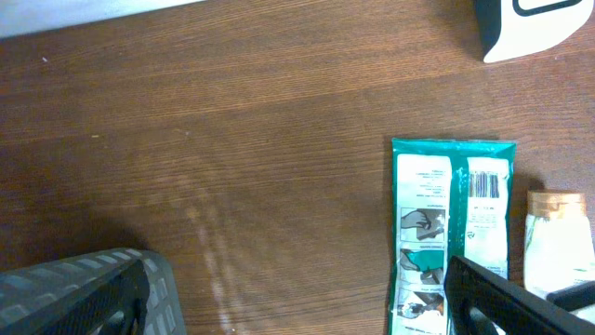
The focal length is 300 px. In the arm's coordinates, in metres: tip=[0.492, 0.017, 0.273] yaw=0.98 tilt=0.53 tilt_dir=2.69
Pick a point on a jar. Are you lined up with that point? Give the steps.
Jar: pixel (559, 242)
Spot straight below the gripper: (315, 210)
Error right in the image: about 0.257 m
Error up in the image: about -0.026 m
Image right, in the arm's axes = (cos(yaw), sin(yaw)) = (cos(0.98), sin(0.98)) = (0.557, 0.830)
Image up, in the arm's axes = (-sin(yaw), cos(yaw)) = (-0.830, 0.557)
Move = error right * image right + error up * image up = 0.257 * (0.557, 0.830) + (-0.026) * (-0.830, 0.557) = (0.165, 0.199) m
New position = tip + move = (0.492, 0.017) + (0.165, 0.199) = (0.657, 0.216) m
Distance to move = sqrt(0.165^2 + 0.199^2) = 0.259 m
Lined up (within 0.02 m)? 0.259 >= 0.02, so no
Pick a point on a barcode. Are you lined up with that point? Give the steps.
Barcode: pixel (484, 189)
Spot straight below the gripper: (315, 210)
Error right in the image: about 0.195 m
Error up in the image: about 0.029 m
Image right, in the arm's axes = (cos(yaw), sin(yaw)) = (cos(0.98), sin(0.98)) = (0.557, 0.830)
Image up, in the arm's axes = (-sin(yaw), cos(yaw)) = (-0.830, 0.557)
Move = error right * image right + error up * image up = 0.195 * (0.557, 0.830) + 0.029 * (-0.830, 0.557) = (0.085, 0.178) m
New position = tip + move = (0.492, 0.017) + (0.085, 0.178) = (0.577, 0.195) m
Distance to move = sqrt(0.085^2 + 0.178^2) = 0.197 m
Lined up (within 0.02 m)? 0.197 >= 0.02, so no
